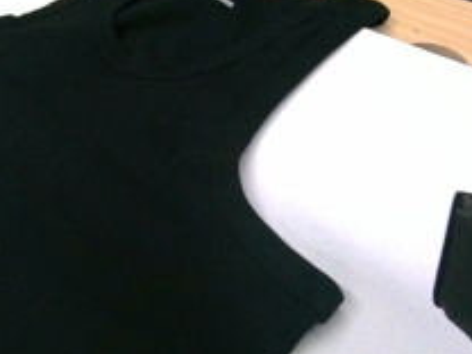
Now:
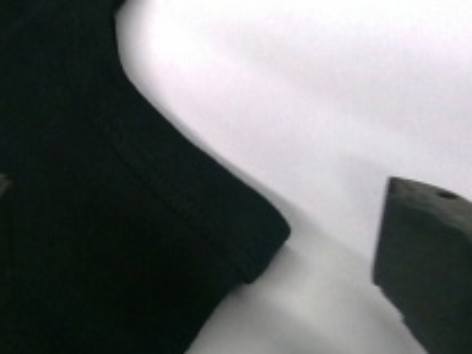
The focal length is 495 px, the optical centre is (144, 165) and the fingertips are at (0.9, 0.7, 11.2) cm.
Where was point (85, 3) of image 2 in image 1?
[218, 154]
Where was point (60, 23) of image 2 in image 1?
[203, 165]
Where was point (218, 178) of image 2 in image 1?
[306, 269]
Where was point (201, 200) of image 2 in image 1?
[295, 278]
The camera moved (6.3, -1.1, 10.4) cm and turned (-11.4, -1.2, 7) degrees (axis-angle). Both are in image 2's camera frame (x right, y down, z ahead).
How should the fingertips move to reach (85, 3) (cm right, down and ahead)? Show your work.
Match in image 1: (218, 154)
Lens distortion: small
Without the rotation = (218, 154) rotated by (11.4, 1.2, -7) degrees = (223, 44)
Parallax in x = 223 - 85 = 138 px
Pixels from centre = 223 - 144 = 79 px
Depth = (focal length * move right - pixels from centre * move ahead) / parallax = (495 * 6.3 - 79 * 10.4) / 138 = (3118.5 - 821.6) / 138 = 2296.9 / 138 = 16.6 cm
Right of the camera = (x - centre x) * depth / focal length = (85 - 144) * 16.6 / 495 = -2.0 cm
Down from the camera = (y - centre y) * depth / focal length = (3 - 165) * 16.6 / 495 = -5.4 cm
Offset = (right, down, depth) - fingertips = (-2.0, -5.4, 16.6) - (0.9, 0.7, 11.2) = (-2.9, -6.1, 5.4) cm
Is that point where the fingertips would close? no
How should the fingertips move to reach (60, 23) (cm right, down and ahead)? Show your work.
Match in image 1: (203, 165)
Lens distortion: small
Without the rotation = (203, 165) rotated by (11.4, 1.2, -7) degrees = (208, 57)
Parallax in x = 208 - 60 = 148 px
Pixels from centre = 208 - 144 = 64 px
Depth = (focal length * move right - pixels from centre * move ahead) / parallax = (495 * 6.3 - 64 * 10.4) / 148 = (3118.5 - 665.6) / 148 = 2452.9 / 148 = 16.6 cm
Right of the camera = (x - centre x) * depth / focal length = (60 - 144) * 16.6 / 495 = -2.8 cm
Down from the camera = (y - centre y) * depth / focal length = (23 - 165) * 16.6 / 495 = -4.8 cm
Offset = (right, down, depth) - fingertips = (-2.8, -4.8, 16.6) - (0.9, 0.7, 11.2) = (-3.7, -5.5, 5.4) cm
Is that point where the fingertips would close? no
